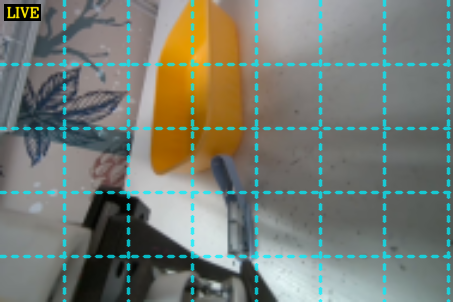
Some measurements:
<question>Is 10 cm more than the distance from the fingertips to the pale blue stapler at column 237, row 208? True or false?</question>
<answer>false</answer>
